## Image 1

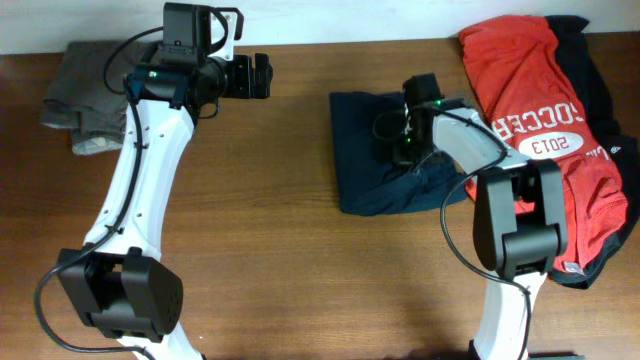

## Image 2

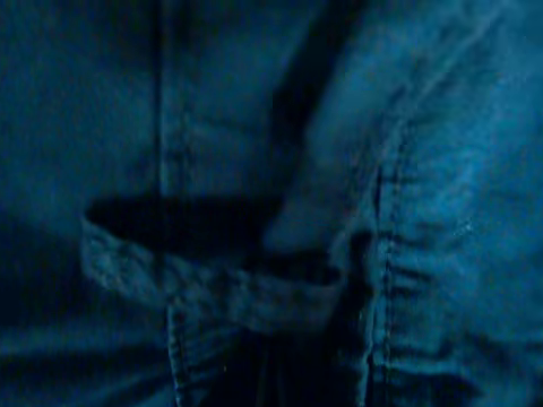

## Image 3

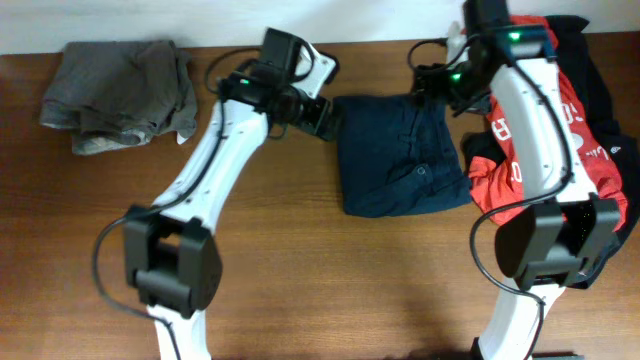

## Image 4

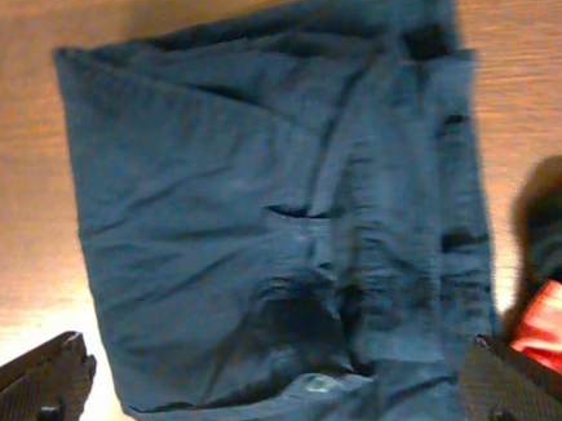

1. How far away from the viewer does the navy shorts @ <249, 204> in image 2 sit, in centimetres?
9.5 cm.
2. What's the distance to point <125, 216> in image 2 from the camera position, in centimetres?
Somewhere near 9.7 cm.
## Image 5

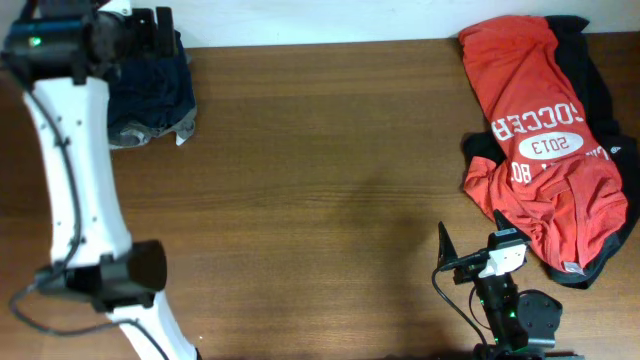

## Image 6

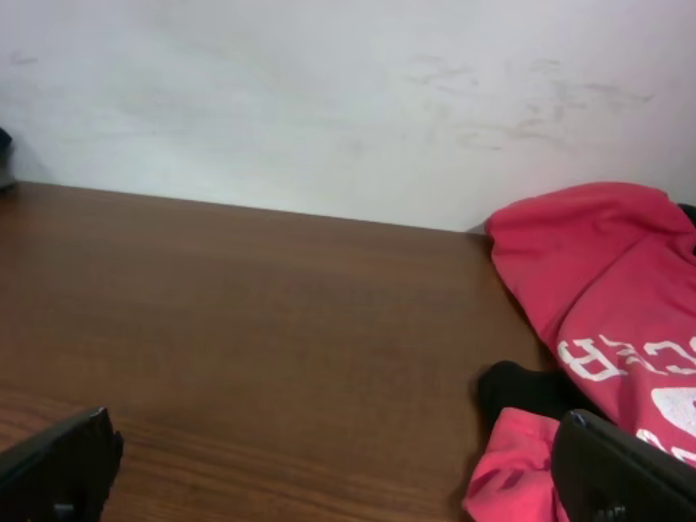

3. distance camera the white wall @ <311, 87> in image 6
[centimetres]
Looks like 56.4 cm.
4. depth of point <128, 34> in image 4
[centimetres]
Estimated at 29.1 cm.
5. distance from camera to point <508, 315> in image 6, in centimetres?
It's roughly 45.5 cm from the lens.
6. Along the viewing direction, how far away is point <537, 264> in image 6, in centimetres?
Maybe 49.7 cm.
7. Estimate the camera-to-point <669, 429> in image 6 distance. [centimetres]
It's about 28.2 cm away.
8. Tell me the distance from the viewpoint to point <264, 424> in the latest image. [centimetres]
31.9 cm from the camera.
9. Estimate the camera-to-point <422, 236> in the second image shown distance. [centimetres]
I'd say 9.9 cm.
